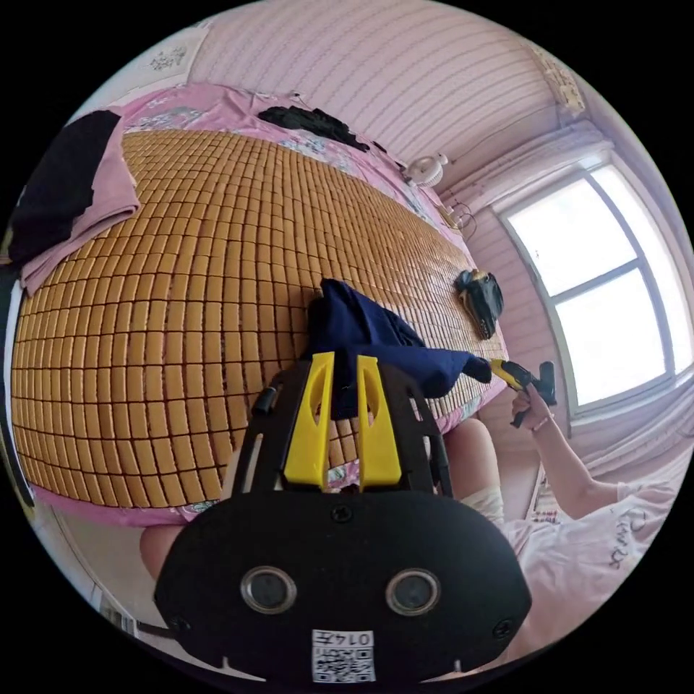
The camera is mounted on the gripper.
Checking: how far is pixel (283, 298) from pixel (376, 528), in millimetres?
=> ~317 mm
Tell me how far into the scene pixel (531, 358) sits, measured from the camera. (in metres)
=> ~1.380 m
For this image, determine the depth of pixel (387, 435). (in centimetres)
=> ~7.4 cm
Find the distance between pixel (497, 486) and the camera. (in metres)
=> ~0.383 m
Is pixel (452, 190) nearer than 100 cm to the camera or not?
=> no
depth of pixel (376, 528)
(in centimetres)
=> ~4.2 cm
